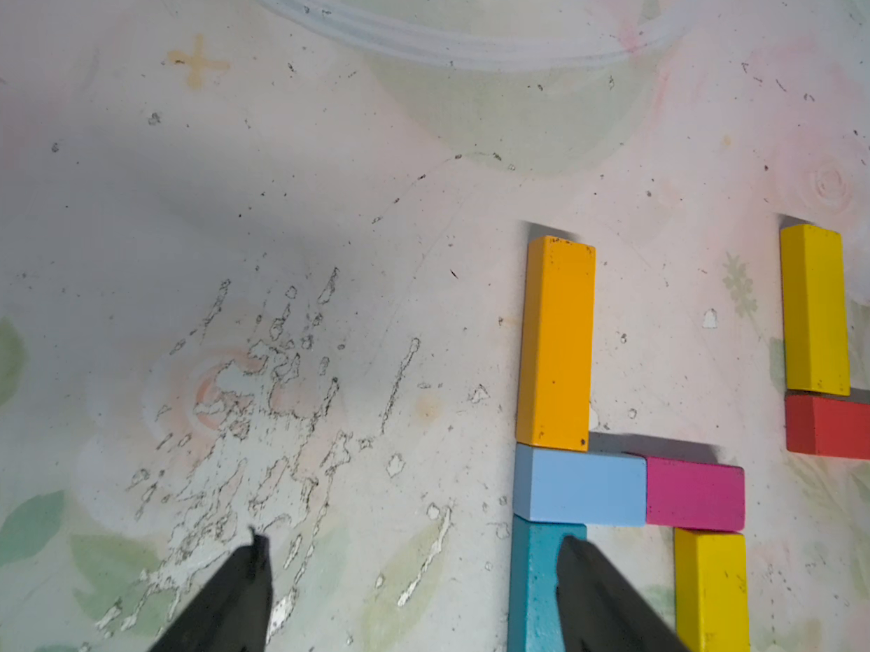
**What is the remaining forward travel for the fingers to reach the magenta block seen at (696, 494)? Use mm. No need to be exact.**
approx. 93 millimeters

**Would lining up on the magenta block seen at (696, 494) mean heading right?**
yep

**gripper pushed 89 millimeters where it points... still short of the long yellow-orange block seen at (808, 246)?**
yep

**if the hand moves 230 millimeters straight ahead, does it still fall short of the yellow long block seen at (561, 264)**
nope

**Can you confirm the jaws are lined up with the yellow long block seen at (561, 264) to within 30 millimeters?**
nope

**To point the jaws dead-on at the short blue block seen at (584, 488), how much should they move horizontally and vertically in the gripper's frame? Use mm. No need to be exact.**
right: 73 millimeters; down: 85 millimeters

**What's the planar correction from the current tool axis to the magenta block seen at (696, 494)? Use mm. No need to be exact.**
right: 133 millimeters; down: 101 millimeters

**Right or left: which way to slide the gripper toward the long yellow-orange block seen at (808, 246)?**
right

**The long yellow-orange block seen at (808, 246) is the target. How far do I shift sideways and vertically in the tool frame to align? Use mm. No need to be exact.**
right: 225 millimeters; down: 22 millimeters

